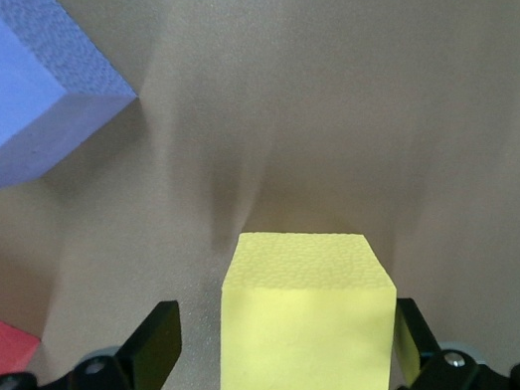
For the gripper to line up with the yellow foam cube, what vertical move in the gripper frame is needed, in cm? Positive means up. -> +2.0
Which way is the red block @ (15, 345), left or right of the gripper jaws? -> left
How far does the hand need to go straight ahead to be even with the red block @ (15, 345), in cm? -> 1.2
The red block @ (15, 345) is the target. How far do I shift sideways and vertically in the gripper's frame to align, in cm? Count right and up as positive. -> (-12.7, -2.4)
